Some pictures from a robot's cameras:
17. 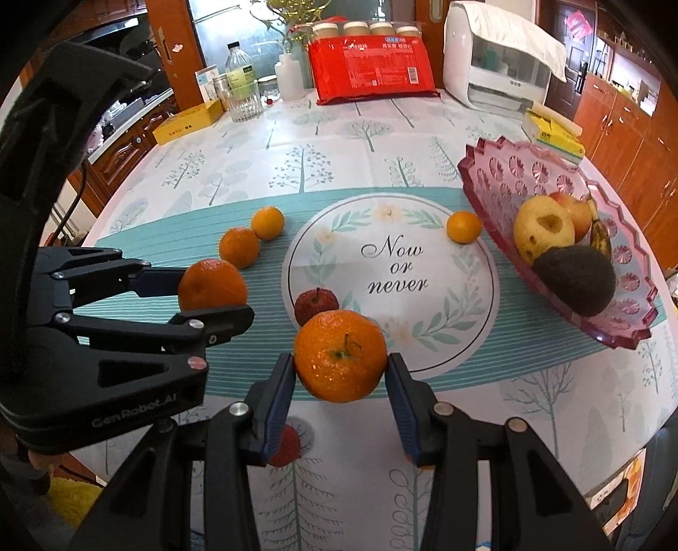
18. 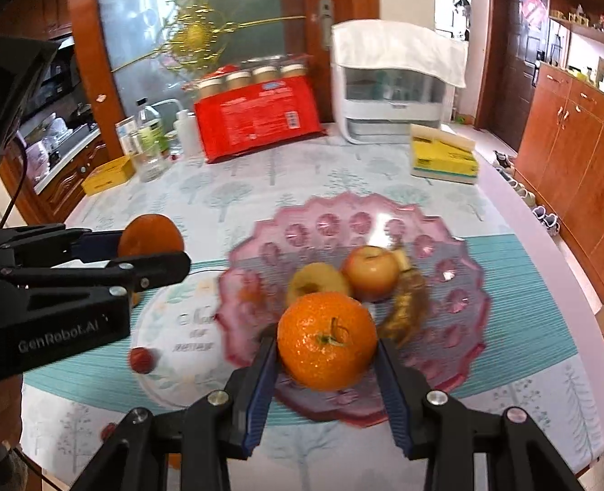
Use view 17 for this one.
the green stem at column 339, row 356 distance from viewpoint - 4 inches
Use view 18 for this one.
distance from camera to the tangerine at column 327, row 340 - 4 inches
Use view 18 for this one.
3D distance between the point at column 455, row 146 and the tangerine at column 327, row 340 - 21 inches
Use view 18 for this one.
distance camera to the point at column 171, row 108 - 25 inches
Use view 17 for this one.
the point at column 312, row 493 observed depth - 6 inches
